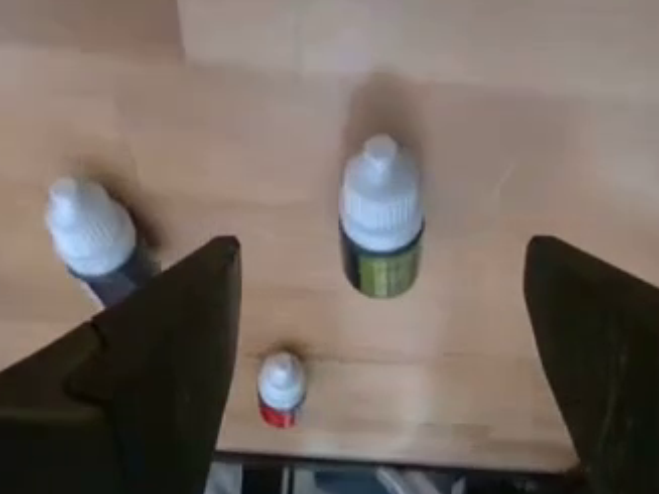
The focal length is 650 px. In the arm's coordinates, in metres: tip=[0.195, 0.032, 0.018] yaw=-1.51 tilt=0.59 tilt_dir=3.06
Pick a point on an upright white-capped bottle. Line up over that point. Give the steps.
Upright white-capped bottle: at (379, 216)
Where the gripper would land: (406, 155)
Error right in the image ≈ -0.004 m
Error up in the image ≈ -0.011 m
Image right, in the arm's axes = (cos(yaw), sin(yaw)) = (cos(-1.51), sin(-1.51)) = (0.061, -0.998)
Image up, in the arm's axes = (-sin(yaw), cos(yaw)) = (0.998, 0.061)
Move = error right * image right + error up * image up = -0.004 * (0.061, -0.998) + (-0.011) * (0.998, 0.061) = (-0.011, 0.003) m
Goal = tip + move = (0.195, 0.032) + (-0.011, 0.003) = (0.184, 0.035) m
Distance to move = sqrt((-0.011)^2 + 0.003^2) = 0.011 m
Lined up already (within 0.02 m)? 0.011 < 0.02, so yes
